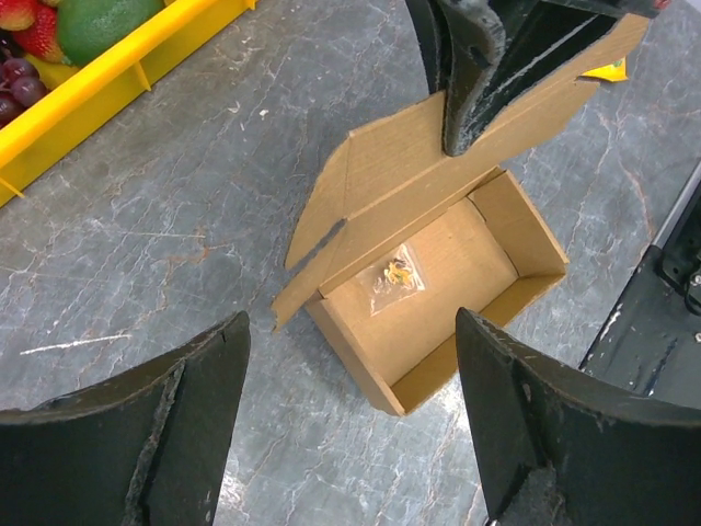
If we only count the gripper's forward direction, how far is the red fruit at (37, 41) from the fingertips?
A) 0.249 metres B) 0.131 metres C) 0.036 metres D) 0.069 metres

A) 0.249 metres

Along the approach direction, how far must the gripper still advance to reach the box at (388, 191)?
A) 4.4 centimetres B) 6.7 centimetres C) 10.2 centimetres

B) 6.7 centimetres

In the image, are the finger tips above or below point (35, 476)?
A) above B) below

A) above

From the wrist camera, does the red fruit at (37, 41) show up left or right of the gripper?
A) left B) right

A) left

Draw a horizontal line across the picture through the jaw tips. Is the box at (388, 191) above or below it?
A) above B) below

A) above

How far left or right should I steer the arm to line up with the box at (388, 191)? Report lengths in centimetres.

right: 1.7 centimetres

